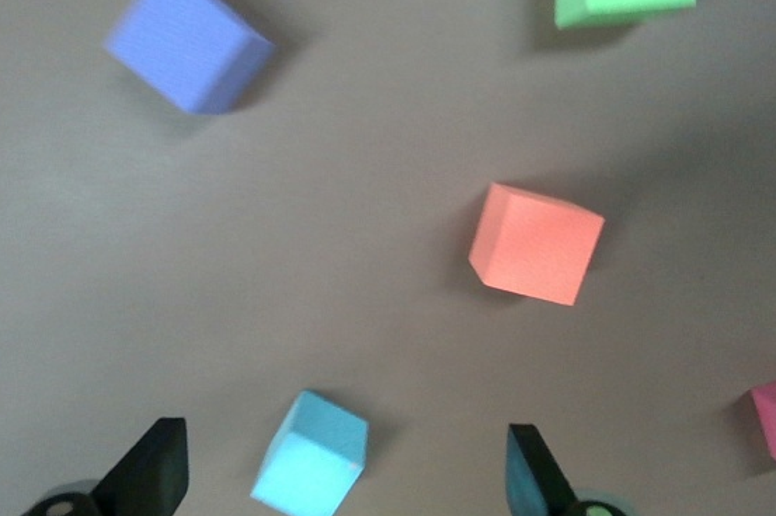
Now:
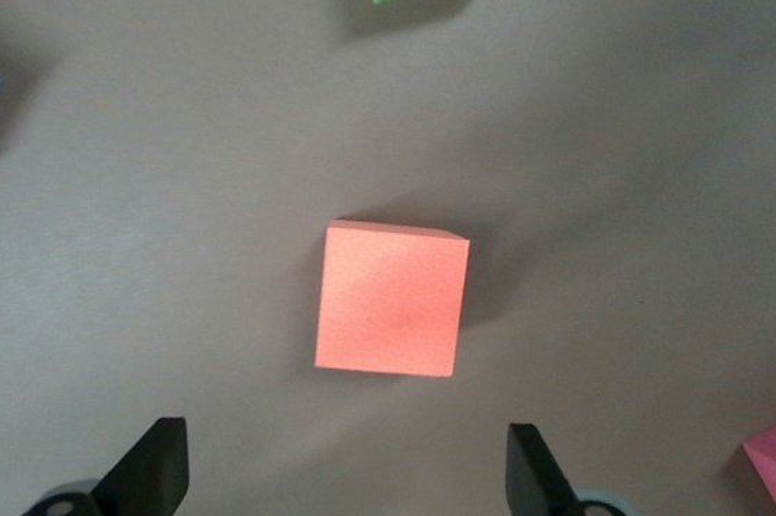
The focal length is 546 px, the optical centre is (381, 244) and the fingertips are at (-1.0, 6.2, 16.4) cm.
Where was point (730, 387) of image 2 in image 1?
[751, 348]
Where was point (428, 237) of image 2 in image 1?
[573, 210]
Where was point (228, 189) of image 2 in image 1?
[420, 148]
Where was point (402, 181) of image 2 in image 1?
[549, 162]
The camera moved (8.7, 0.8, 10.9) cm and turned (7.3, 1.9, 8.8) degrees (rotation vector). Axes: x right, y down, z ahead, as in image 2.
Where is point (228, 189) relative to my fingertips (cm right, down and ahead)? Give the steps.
Match in image 1: (420, 148)
Lens distortion: small
With the camera's turn undone = (420, 148) rotated by (-7.3, -1.9, -8.8) degrees = (392, 215)
Disparity in x = 392 - 228 = 164 px
Pixels from centre = 392 - 381 = 11 px
Depth = (focal length * move right - pixels from centre * move ahead) / disparity = (546 * 8.7 - 11 * 10.9) / 164 = (4750.2 - 119.9) / 164 = 4630.3 / 164 = 28.2 cm
Right of the camera = (x - centre x) * depth / focal length = (228 - 381) * 28.2 / 546 = -7.9 cm
Down from the camera = (y - centre y) * depth / focal length = (189 - 244) * 28.2 / 546 = -2.8 cm
Offset = (right, down, depth) - fingertips = (-7.9, -2.8, 28.2) - (-1.0, 6.2, 16.4) = (-6.9, -9.0, 11.8) cm
Between the fingers? no
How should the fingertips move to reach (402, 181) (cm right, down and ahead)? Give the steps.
Match in image 1: (549, 162)
Lens distortion: small
With the camera's turn undone = (549, 162) rotated by (-7.3, -1.9, -8.8) degrees = (518, 210)
Disparity in x = 518 - 402 = 116 px
Pixels from centre = 518 - 381 = 137 px
Depth = (focal length * move right - pixels from centre * move ahead) / disparity = (546 * 8.7 - 137 * 10.9) / 116 = (4750.2 - 1493.3) / 116 = 3256.9 / 116 = 28.1 cm
Right of the camera = (x - centre x) * depth / focal length = (402 - 381) * 28.1 / 546 = 1.1 cm
Down from the camera = (y - centre y) * depth / focal length = (181 - 244) * 28.1 / 546 = -3.2 cm
Offset = (right, down, depth) - fingertips = (1.1, -3.2, 28.1) - (-1.0, 6.2, 16.4) = (2.1, -9.4, 11.7) cm
Between the fingers? no
